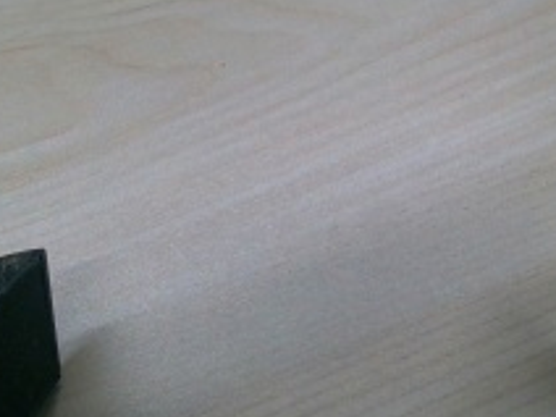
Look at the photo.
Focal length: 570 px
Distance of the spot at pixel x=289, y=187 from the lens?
4.7 inches.

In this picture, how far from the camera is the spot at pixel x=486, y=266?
4.3 inches.

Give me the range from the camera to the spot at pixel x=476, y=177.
4.7 inches.

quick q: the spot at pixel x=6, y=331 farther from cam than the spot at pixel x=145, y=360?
No.

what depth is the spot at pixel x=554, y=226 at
4.5 inches.

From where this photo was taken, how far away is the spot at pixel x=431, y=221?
4.5 inches.

